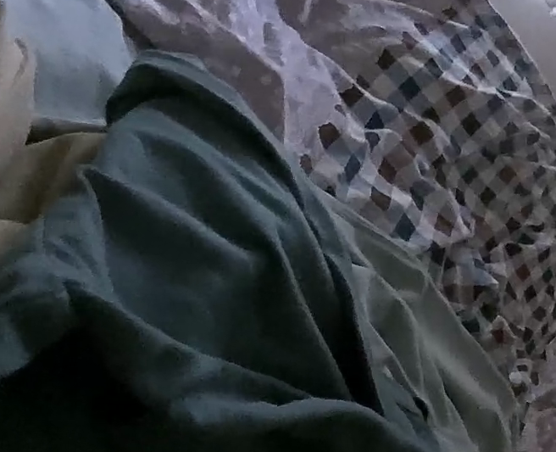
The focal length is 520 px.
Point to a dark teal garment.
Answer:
(246, 338)

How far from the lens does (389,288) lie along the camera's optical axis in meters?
0.476

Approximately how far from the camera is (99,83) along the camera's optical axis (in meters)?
0.309

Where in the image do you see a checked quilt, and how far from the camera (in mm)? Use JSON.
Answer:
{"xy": [416, 82], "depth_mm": 618}

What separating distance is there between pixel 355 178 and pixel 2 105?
42.0cm

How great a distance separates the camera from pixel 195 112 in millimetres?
216

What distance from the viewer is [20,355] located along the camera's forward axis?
0.092m

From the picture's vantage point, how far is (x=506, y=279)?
2.189ft

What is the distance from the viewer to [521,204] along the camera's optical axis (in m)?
0.742

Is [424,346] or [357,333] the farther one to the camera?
[424,346]

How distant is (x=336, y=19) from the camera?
585 mm

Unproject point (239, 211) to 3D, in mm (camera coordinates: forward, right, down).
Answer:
(183, -13, -5)

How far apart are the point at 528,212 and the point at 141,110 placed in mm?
705

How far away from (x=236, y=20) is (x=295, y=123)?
11.1cm

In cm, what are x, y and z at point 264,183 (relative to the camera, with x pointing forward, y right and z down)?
(20.3, -0.6, -1.7)

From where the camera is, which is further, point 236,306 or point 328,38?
point 328,38

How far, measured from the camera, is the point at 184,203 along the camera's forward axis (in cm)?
17.3

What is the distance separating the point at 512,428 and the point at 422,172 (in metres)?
0.364

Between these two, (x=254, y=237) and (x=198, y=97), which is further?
(x=198, y=97)
